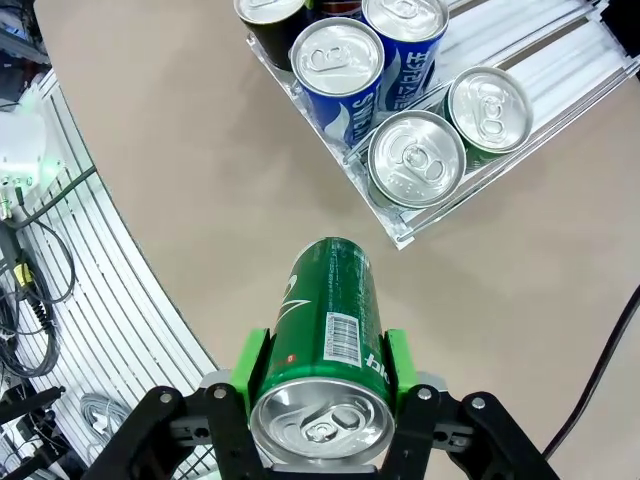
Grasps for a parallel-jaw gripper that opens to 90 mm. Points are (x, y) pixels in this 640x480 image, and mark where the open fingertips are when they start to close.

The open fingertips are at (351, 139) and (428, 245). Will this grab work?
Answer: No

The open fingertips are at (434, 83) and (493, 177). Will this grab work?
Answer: Yes

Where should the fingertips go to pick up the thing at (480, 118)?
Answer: [[415, 99], [477, 188]]

